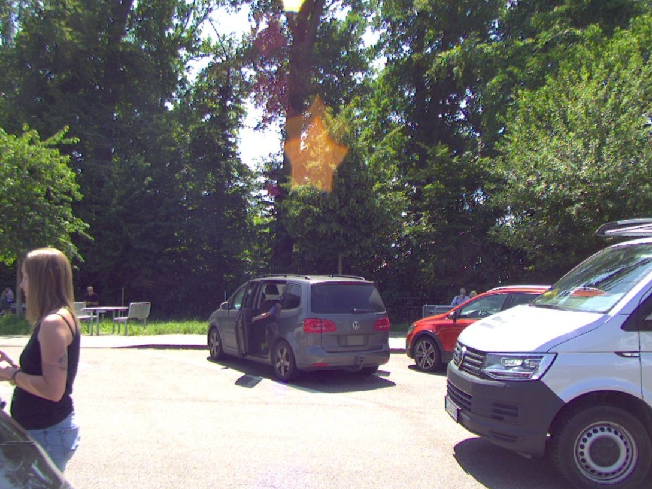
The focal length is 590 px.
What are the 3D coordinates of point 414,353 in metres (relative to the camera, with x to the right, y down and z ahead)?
(1.54, 1.87, 10.69)

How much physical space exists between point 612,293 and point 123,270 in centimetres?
2509

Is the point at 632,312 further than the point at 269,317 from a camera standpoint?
No

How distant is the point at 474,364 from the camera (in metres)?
5.10

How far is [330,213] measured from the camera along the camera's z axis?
711 inches

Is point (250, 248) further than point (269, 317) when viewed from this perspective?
Yes

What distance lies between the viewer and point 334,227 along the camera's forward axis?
17804 mm

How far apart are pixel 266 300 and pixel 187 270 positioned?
18796 millimetres

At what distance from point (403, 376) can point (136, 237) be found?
1930 cm

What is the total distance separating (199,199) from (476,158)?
42.1ft

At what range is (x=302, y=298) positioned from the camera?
899 cm

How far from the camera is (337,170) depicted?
1880 cm

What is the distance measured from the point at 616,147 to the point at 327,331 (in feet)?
48.0

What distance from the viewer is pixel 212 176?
25.8 meters

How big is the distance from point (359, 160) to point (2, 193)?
10775 mm

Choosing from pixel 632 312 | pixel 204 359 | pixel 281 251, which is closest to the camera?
pixel 632 312

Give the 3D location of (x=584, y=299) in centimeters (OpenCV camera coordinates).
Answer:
(197, 42, 478)

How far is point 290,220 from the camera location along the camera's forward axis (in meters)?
19.0

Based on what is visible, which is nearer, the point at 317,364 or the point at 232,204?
the point at 317,364

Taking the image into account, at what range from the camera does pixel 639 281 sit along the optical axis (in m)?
4.62

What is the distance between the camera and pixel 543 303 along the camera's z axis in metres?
5.40

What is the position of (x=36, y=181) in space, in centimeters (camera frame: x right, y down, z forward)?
(-893, -188, 1773)

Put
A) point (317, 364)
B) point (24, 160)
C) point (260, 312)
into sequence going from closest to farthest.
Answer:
point (317, 364), point (260, 312), point (24, 160)
